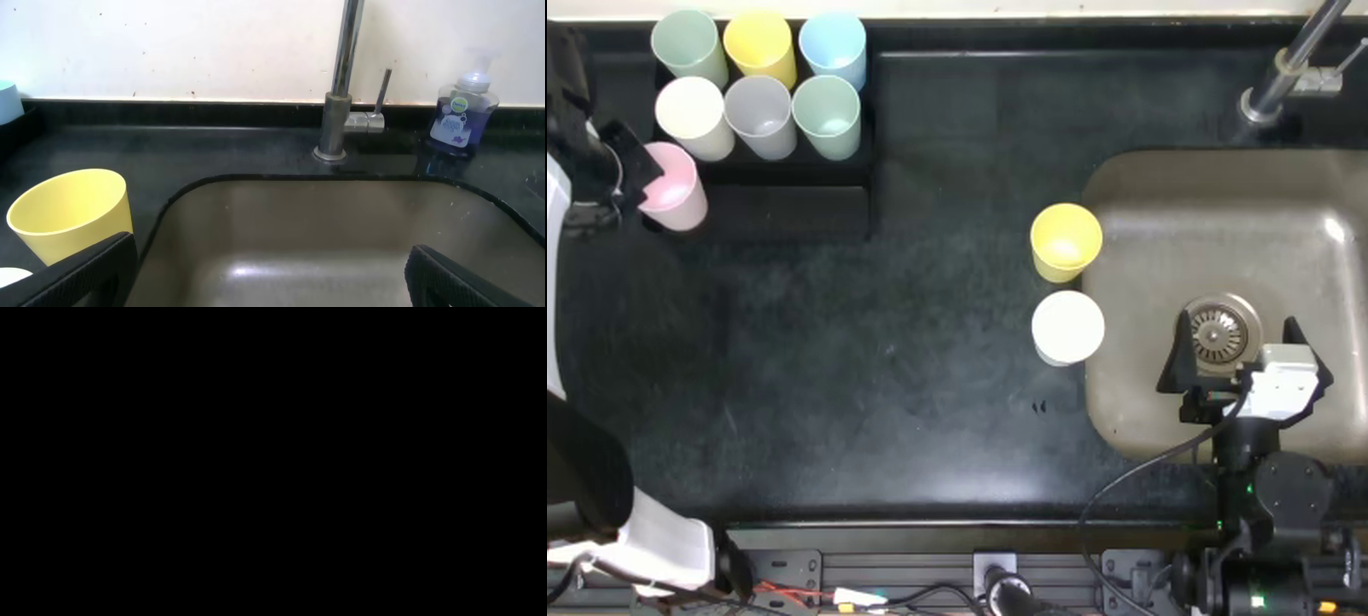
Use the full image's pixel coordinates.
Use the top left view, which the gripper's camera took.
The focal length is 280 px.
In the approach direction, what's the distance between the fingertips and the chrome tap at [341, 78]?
Looks like 31.1 cm.
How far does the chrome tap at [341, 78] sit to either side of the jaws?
Roughly 8.8 cm to the right for the chrome tap at [341, 78].
